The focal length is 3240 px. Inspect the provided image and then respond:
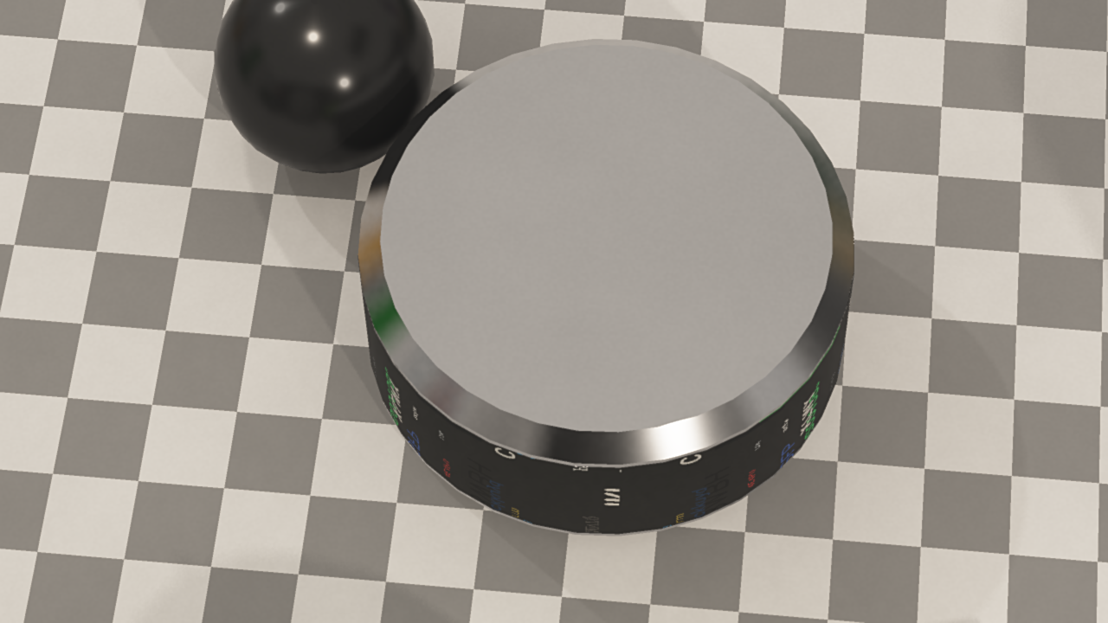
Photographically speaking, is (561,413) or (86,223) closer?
(561,413)

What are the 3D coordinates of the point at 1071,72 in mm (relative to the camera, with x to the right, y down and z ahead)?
(97, -45, 608)

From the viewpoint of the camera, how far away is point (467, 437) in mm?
540

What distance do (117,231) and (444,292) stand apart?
7.9 centimetres

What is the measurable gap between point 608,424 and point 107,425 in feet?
0.318

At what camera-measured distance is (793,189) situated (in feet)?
1.820

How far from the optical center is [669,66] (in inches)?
22.35

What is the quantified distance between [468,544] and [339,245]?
0.065 metres

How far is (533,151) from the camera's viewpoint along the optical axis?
0.559 meters

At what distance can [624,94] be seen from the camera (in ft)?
1.853

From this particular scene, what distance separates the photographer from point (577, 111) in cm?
56.3

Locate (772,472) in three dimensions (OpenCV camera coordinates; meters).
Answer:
(0.038, 0.028, 0.560)

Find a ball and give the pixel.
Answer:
(323, 77)

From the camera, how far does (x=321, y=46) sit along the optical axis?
1.861ft

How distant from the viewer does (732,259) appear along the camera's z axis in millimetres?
548

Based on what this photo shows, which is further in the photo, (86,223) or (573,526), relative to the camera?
(86,223)

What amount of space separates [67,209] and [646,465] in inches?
5.07
